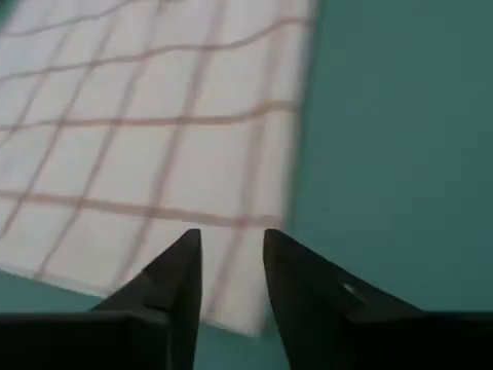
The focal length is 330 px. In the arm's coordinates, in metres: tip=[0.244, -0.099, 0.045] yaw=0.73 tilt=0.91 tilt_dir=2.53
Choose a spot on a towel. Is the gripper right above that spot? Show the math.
Towel: pixel (116, 154)
Spot straight below the gripper: (256, 282)
Gap right in the image ≈ -0.084 m
Gap up in the image ≈ 0.090 m
Image right, in the arm's axes = (cos(yaw), sin(yaw)) = (cos(0.73), sin(0.73)) = (0.745, 0.667)
Image up, in the arm's axes = (-sin(yaw), cos(yaw)) = (-0.667, 0.745)
Move = gap right × image right + gap up × image up = -0.084 × (0.745, 0.667) + 0.090 × (-0.667, 0.745) = (-0.123, 0.011) m
Target = tip + move = (0.244, -0.099) + (-0.123, 0.011) = (0.121, -0.088) m
Distance to move = √((-0.123)² + 0.011²) = 0.123 m
Lined up (within 0.02 m)? 0.123 ≥ 0.02, so no
